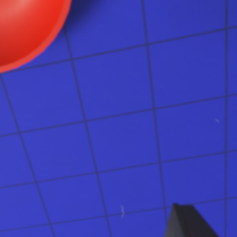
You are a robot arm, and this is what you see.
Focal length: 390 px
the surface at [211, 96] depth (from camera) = 244 millimetres.
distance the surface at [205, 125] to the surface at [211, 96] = 21 millimetres.
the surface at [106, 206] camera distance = 285 millimetres.
